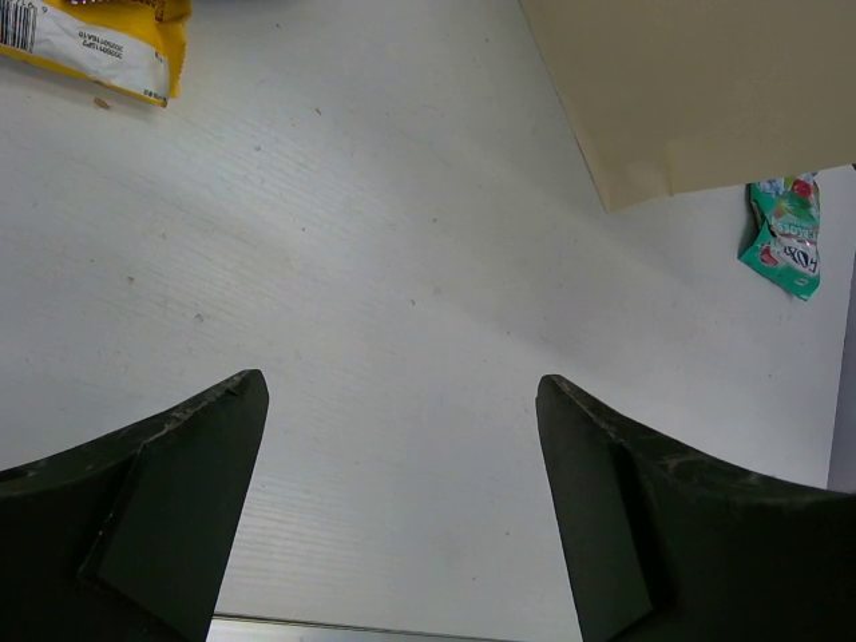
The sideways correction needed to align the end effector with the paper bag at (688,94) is 183 millimetres to the right.
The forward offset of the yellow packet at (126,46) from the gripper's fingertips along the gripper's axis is 151 millimetres.
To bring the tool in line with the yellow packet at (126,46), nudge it left.
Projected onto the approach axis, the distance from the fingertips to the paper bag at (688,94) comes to 258 millimetres.
